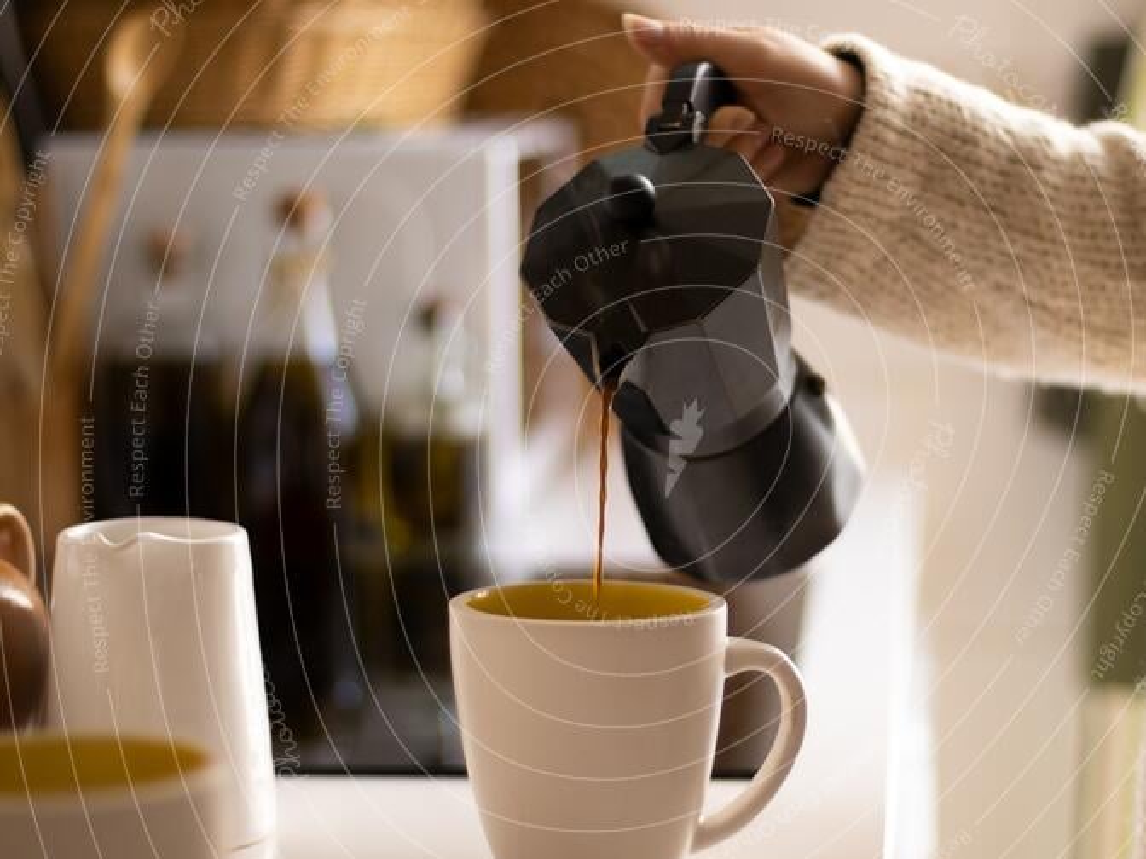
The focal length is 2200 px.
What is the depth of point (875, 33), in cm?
97.2
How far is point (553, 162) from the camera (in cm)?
103.7
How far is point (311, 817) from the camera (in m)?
0.865
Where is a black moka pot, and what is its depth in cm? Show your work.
Location: (696, 345)
Opposite edges: (630, 150), (768, 575)
Apparent size = sqrt((768 - 630)^2 + (575 - 150)^2) = 447 px
Actual size: about 17.2 cm
Distance from the camera = focal length * actual size / apparent size = 2200 * 17.2 / 447 = 84.7 cm
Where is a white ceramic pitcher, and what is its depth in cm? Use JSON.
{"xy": [167, 650], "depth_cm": 80.1}
